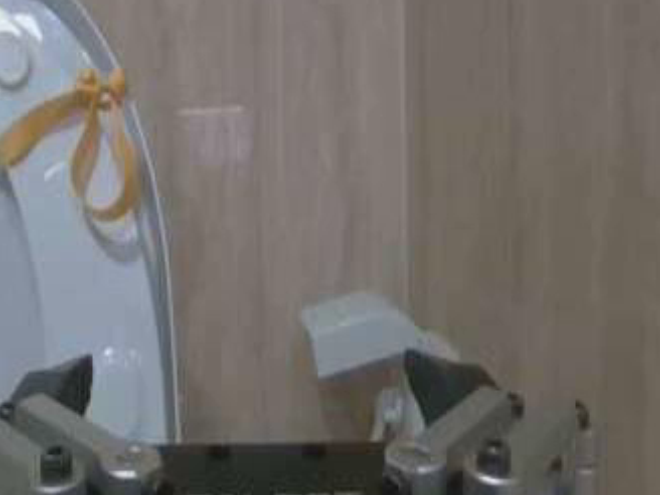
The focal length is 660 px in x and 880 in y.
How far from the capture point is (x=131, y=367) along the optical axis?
1.361 feet

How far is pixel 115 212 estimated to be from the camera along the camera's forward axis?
1.393 feet

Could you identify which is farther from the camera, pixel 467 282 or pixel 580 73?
pixel 467 282

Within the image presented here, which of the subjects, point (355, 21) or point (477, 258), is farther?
point (355, 21)

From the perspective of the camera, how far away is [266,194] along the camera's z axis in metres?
0.78

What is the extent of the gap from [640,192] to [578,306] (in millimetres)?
89

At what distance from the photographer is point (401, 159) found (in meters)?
0.80

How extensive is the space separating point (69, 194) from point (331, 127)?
0.40 meters

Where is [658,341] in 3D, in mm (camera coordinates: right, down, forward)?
(189, 39, 417)

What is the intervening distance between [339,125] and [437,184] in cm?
13.3

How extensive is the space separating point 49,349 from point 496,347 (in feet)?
1.26

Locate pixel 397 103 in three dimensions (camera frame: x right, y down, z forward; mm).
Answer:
(78, -132, 798)

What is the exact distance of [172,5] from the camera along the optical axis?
751 mm

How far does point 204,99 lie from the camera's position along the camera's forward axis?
2.496 feet

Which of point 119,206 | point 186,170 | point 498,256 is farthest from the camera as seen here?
point 186,170

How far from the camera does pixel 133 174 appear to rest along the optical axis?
0.43 m

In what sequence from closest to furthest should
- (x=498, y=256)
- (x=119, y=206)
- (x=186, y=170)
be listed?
(x=119, y=206), (x=498, y=256), (x=186, y=170)

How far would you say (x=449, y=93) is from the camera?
694 mm

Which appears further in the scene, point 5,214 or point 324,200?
point 324,200

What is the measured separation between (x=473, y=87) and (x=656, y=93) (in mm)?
241

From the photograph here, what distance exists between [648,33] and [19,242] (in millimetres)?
448

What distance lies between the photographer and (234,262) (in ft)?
2.53

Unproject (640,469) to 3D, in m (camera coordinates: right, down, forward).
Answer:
(0.185, 0.100, 0.437)
